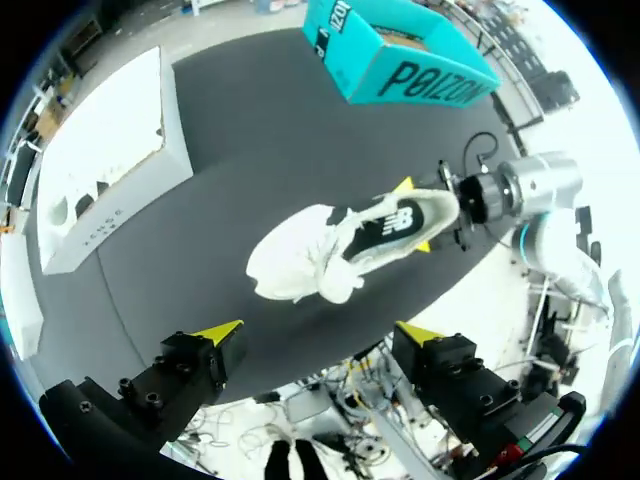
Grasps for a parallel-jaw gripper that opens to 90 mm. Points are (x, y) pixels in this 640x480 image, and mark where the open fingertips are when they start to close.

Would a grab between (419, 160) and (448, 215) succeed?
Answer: No

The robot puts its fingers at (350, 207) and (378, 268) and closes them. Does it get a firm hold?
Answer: Yes

